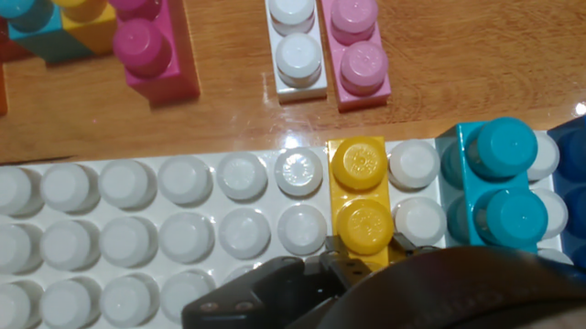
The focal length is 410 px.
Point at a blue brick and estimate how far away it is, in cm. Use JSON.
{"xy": [497, 213], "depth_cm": 18.9}
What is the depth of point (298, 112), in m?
0.27
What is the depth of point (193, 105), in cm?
26.8
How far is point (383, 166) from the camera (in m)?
0.21
